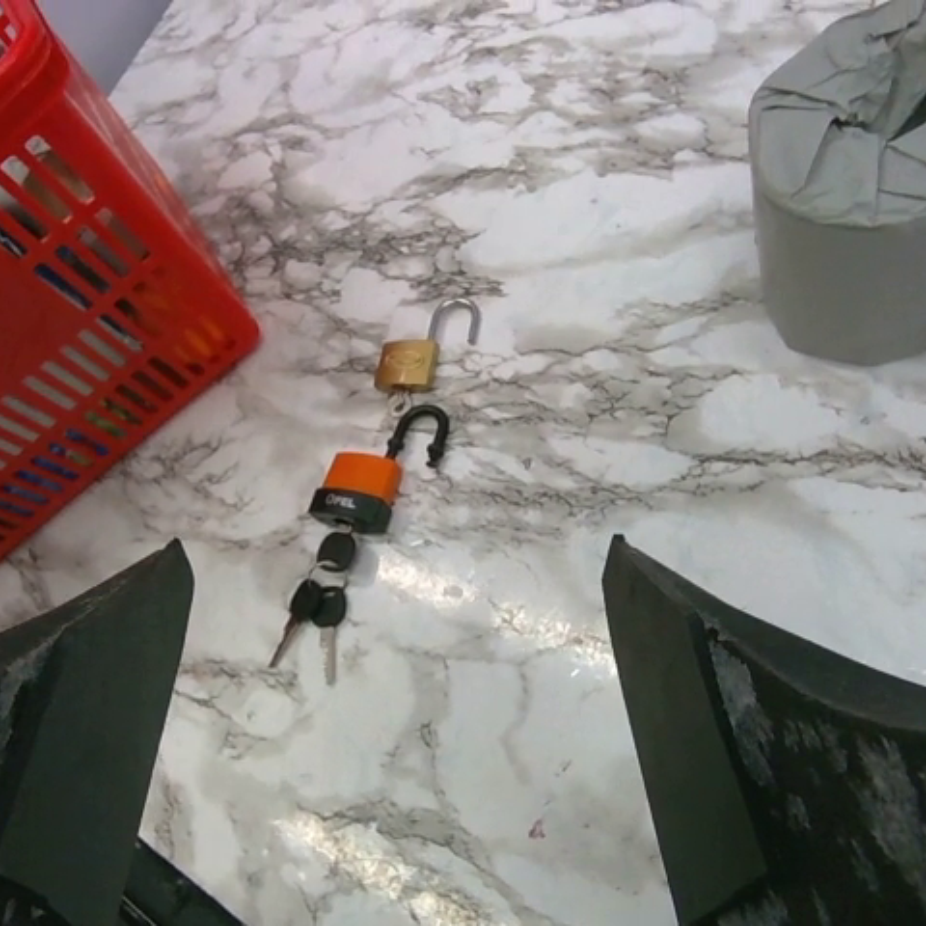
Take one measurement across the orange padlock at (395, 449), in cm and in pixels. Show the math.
True size ≈ 9.1 cm
Edge pixels: (334, 526), (431, 405)
Apparent size = sqrt((431 - 334)^2 + (526 - 405)^2) = 155 px
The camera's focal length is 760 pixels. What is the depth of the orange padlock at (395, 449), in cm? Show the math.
Distance from the camera = focal length * true size / apparent size = 760 * 9.1 / 155 = 44.6 cm
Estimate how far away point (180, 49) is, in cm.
76.9
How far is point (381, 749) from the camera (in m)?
0.384
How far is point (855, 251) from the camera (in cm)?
29.0
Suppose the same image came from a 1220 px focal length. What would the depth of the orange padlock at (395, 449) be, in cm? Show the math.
Distance from the camera = focal length * true size / apparent size = 1220 * 9.1 / 155 = 71.6 cm
